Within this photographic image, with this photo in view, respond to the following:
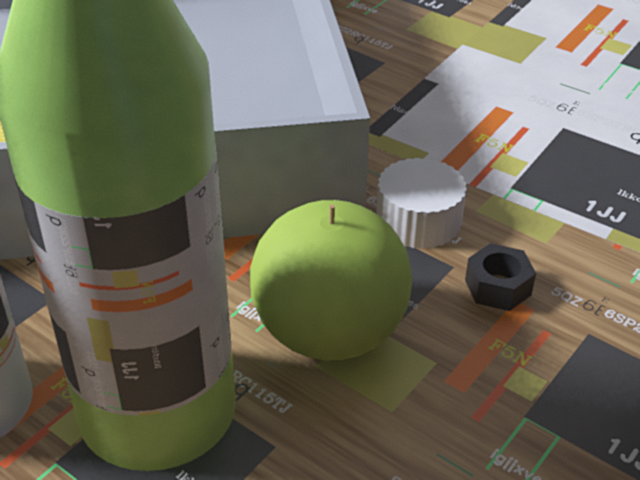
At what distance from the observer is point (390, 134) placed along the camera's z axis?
638 mm

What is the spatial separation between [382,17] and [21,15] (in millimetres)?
479

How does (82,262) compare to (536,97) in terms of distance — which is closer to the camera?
(82,262)

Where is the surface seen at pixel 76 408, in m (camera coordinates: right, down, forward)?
(-0.110, 0.076, 0.435)

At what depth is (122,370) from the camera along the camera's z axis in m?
0.394

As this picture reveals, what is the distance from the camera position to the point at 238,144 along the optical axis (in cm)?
51.8

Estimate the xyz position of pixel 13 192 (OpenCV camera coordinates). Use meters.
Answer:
(-0.164, -0.025, 0.516)

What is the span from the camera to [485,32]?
74.1cm

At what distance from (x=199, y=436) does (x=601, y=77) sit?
41.7 cm

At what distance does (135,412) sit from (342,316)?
10.2 centimetres

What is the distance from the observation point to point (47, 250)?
1.185 feet

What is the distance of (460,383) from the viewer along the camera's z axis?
47.9 cm

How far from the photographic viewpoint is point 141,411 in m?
0.411

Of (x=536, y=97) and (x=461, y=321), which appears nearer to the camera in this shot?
(x=461, y=321)

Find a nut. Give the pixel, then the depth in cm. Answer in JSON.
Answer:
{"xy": [500, 266], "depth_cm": 53.3}

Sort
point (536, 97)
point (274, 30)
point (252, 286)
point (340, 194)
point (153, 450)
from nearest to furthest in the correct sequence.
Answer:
point (153, 450) → point (252, 286) → point (340, 194) → point (536, 97) → point (274, 30)

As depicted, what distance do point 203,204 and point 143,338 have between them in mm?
61

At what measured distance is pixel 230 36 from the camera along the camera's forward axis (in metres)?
0.728
